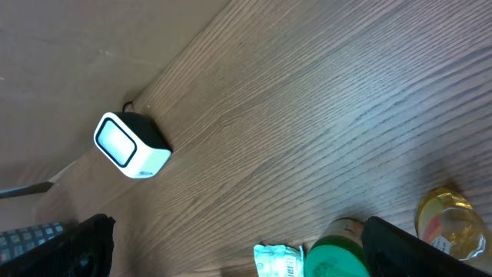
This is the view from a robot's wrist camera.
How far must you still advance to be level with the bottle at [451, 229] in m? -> approximately 0.079 meters
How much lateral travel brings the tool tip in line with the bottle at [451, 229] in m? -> 0.166 meters right
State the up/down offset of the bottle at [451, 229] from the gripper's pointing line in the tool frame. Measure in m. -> 0.078 meters down
